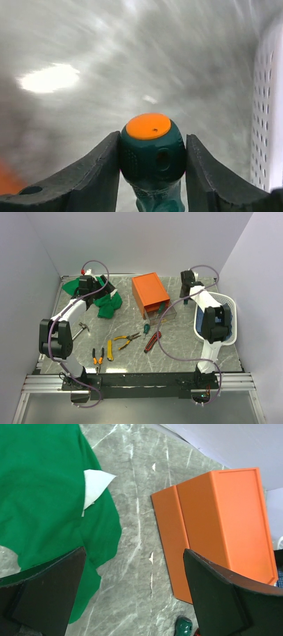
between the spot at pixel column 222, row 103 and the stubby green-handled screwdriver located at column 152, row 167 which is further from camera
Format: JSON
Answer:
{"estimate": "spot at pixel column 222, row 103"}
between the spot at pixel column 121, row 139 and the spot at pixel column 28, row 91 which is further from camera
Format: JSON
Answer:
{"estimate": "spot at pixel column 28, row 91"}
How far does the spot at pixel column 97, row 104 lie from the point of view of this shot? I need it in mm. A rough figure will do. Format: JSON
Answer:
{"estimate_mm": 232}
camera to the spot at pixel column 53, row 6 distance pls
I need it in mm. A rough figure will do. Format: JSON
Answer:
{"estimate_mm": 216}
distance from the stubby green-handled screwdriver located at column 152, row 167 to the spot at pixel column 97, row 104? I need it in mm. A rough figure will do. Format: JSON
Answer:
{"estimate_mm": 117}
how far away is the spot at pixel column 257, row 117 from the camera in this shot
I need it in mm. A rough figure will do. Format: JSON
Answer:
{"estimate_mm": 209}
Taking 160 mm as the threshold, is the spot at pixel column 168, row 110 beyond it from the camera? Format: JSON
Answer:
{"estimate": true}
